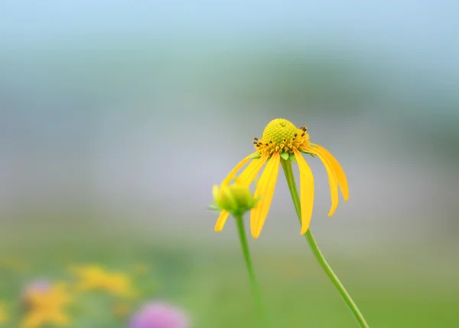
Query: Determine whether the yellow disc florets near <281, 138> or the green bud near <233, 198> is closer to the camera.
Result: The green bud.
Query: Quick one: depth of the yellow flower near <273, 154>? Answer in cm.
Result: 29 cm.
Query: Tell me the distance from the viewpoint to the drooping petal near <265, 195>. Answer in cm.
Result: 25 cm.
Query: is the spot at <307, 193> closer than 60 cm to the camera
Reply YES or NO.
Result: YES.
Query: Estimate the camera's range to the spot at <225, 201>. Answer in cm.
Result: 22 cm.
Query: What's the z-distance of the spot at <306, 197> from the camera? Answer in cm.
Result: 25 cm.
